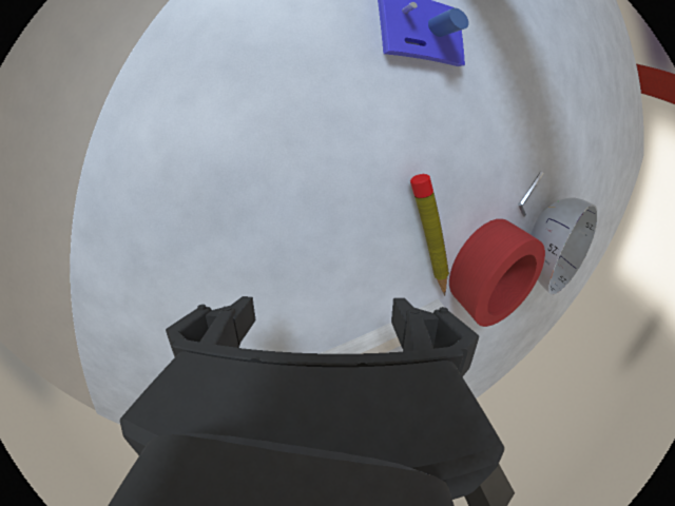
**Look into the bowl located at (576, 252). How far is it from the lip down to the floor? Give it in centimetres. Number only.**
6

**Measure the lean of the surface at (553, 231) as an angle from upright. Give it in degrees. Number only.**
11

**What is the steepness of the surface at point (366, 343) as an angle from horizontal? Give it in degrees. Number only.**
89

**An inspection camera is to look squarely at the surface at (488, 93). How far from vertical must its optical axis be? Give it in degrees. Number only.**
0

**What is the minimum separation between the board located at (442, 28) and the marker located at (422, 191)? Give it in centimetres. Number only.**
9

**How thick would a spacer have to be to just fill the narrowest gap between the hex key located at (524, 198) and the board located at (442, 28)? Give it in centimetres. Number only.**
16

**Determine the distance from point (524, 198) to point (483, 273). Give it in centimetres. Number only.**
11

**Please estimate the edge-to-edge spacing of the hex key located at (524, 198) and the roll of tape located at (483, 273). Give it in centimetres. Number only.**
2

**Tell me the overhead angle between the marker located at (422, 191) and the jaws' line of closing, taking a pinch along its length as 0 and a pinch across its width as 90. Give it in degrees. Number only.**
66

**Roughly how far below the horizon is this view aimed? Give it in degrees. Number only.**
57

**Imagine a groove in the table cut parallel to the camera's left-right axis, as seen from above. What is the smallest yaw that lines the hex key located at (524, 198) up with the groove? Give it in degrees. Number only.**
52

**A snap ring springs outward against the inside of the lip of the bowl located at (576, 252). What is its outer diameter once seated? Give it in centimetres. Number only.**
12

